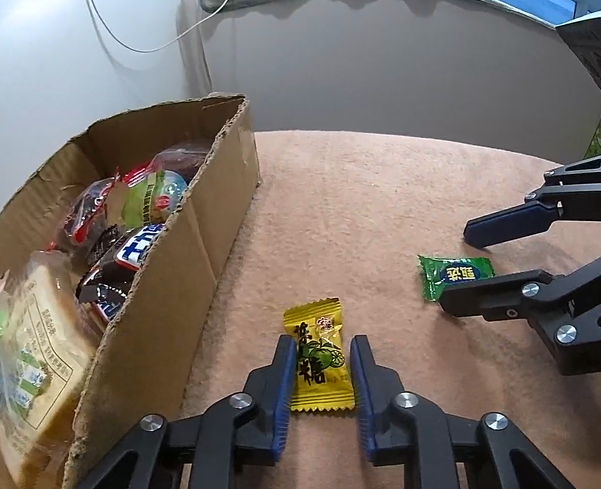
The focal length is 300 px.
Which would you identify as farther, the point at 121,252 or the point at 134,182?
the point at 134,182

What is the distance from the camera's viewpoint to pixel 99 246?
0.488 ft

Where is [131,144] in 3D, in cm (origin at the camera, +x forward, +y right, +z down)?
(20.8, -14.0, -8.4)

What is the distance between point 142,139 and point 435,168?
0.768 feet

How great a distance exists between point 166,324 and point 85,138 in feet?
0.697

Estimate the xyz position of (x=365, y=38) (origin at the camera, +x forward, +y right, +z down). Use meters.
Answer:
(0.503, 0.124, -0.435)

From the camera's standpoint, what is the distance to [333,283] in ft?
0.487

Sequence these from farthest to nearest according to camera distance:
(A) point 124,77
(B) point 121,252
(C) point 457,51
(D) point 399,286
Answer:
(C) point 457,51, (A) point 124,77, (D) point 399,286, (B) point 121,252

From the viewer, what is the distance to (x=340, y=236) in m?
0.170

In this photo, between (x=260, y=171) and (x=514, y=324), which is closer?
(x=514, y=324)

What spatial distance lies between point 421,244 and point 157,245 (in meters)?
0.138

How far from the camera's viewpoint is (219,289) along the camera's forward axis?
15.0cm

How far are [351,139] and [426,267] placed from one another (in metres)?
0.143

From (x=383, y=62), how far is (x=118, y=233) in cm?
61.1

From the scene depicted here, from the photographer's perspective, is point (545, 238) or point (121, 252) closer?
point (121, 252)

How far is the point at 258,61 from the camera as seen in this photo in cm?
56.4

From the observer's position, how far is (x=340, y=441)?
96 mm

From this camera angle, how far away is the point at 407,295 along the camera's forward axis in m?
0.140

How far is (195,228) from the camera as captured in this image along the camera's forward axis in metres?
0.112

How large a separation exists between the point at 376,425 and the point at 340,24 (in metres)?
0.659

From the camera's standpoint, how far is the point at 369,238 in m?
0.168

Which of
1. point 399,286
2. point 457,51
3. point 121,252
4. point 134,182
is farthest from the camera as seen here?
point 457,51

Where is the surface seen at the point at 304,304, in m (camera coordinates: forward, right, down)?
(0.141, 0.002, 0.029)
